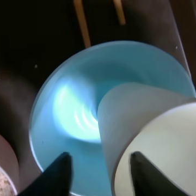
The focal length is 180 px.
[request] How far from the camera would you say point (x=150, y=173) is? I need it in metres.
[reply] Somewhere near 0.067 m.
[request] please estimate depth for the blue bowl at (x=66, y=109)
I need it in metres.
[reply] 0.147 m.
[request] How far is point (x=150, y=173) away from the blue bowl at (x=66, y=109)? I need it in metres.
[reply] Around 0.094 m, point to point.
[request] What distance is point (x=75, y=131) from the camera at? I need it in metres.
[reply] It's about 0.154 m away.
[request] Along the viewing direction, how far away is point (x=69, y=184)? I need it in metres.
[reply] 0.091 m.
[request] Tell me the distance from the camera to point (x=61, y=9). I need it in metres.
[reply] Close to 0.132 m.
[request] distance camera point (x=1, y=124)
I need it in metres.
[reply] Its depth is about 0.149 m.
